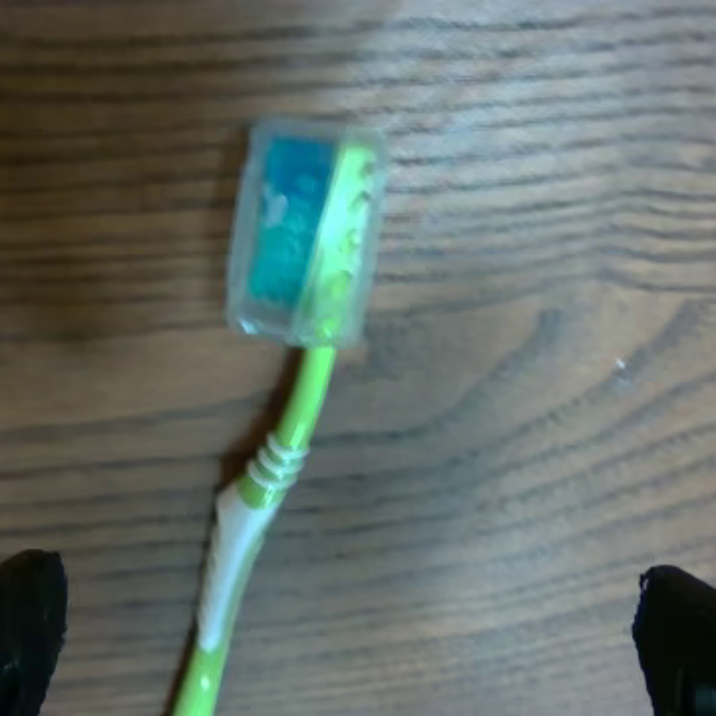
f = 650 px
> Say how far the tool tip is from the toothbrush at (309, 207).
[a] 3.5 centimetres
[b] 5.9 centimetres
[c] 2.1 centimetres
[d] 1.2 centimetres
b
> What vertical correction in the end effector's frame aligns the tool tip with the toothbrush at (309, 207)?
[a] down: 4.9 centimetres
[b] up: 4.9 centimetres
b
